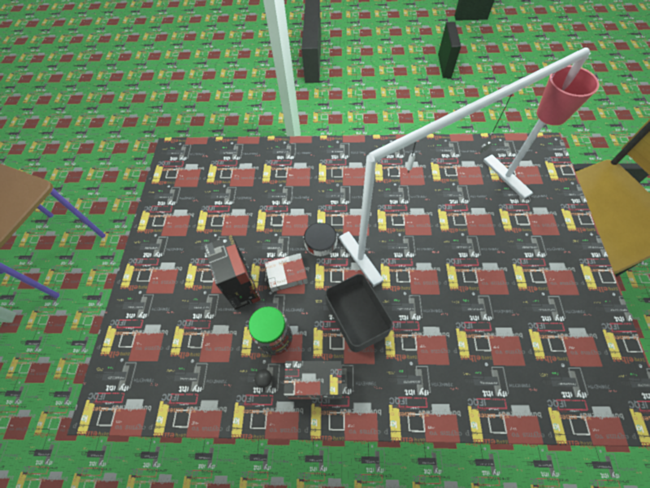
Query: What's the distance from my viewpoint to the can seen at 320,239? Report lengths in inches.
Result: About 36.6 in.
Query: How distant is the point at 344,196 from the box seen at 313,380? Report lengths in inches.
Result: About 20.1 in.
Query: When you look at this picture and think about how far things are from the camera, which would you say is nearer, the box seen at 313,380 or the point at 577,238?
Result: The box seen at 313,380.
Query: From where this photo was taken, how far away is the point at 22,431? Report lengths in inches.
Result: About 63.3 in.
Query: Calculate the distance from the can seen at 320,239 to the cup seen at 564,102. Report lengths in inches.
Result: About 23.1 in.
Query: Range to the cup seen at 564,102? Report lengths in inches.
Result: About 28.3 in.
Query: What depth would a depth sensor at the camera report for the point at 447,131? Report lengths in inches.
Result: About 92.4 in.
